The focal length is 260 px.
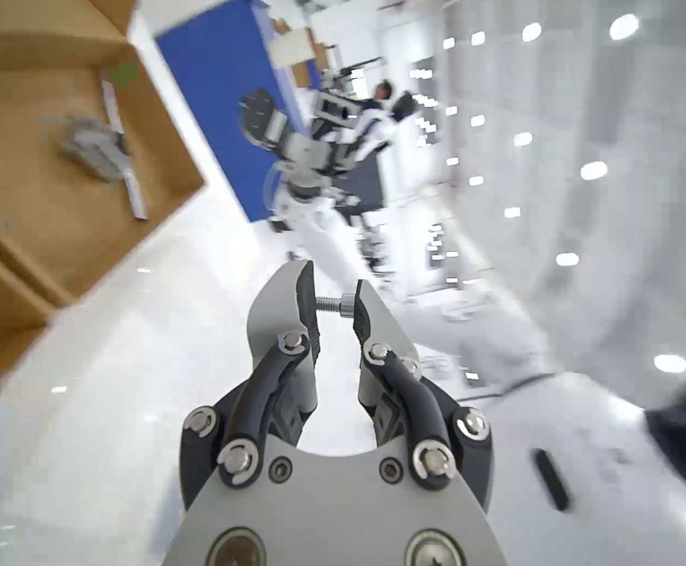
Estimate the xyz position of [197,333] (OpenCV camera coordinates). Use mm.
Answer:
(-244, 85, 425)

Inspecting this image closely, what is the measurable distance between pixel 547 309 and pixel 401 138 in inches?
207.72

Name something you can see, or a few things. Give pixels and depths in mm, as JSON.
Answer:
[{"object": "small bolt", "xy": [327, 304], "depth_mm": 134}]

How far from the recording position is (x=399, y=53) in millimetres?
5935

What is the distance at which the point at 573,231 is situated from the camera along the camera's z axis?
4301mm

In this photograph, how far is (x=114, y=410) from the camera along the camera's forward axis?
0.876ft

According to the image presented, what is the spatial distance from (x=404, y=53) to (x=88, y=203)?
7.894 m

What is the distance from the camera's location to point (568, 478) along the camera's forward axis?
273 mm

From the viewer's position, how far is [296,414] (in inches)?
3.56

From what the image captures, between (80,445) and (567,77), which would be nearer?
(80,445)

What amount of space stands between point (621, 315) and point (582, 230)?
4.666 ft

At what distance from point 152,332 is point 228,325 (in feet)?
0.590

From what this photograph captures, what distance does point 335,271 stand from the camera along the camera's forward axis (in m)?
0.559

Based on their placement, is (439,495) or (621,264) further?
(621,264)

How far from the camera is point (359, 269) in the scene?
1.884 ft

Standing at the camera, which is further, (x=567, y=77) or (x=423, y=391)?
(x=567, y=77)

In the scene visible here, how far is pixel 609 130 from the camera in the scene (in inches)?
131.79

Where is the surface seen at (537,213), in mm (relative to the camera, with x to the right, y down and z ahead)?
(3679, -1310, 4935)
